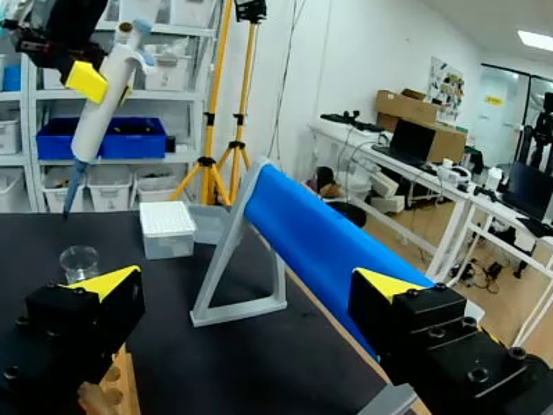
Estimate how far point [338, 86] lies from point [215, 154] in the physical scene. I need it in m.
Just about 1.48 meters.
Estimate how far point [474, 118] lies from point [323, 75] in the physical scene. I need it in m.
Just about 4.01 meters.
Estimate how far point [133, 197] lies from point [369, 15] in the physical scene. I need it in m.
Just about 2.98 meters.
Which is nearer in depth, point [65, 128] or point [369, 15]?
Closer: point [65, 128]
Relative to the camera, is point [133, 197] farther off than point [338, 86]?
no
